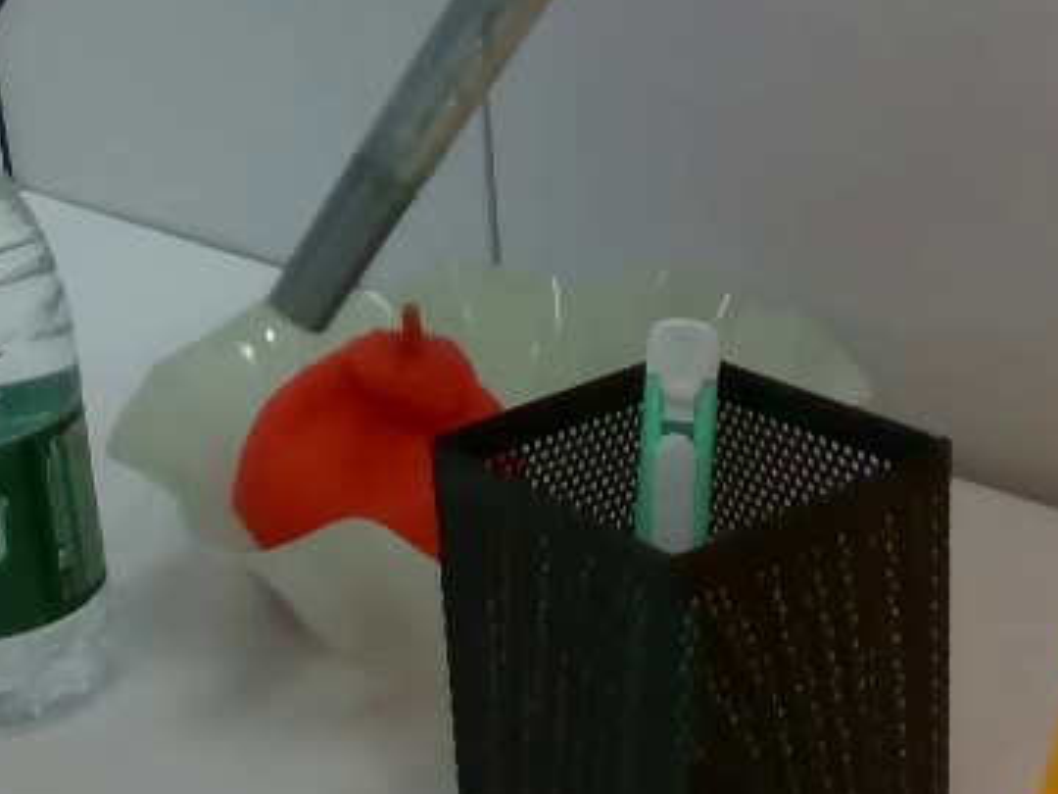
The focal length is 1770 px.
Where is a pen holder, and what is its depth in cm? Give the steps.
Pixel: (709, 727)
Opposite edges: (448, 636), (947, 636)
Size in pixels = 947 − 448 = 499 px
Physical size ≈ 9.7 cm
Depth = focal length × physical size ÷ size in pixels = 1770 × 9.7 ÷ 499 = 34.4 cm
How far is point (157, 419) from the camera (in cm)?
53.9
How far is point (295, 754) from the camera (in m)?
0.455
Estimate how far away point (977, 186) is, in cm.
54.1
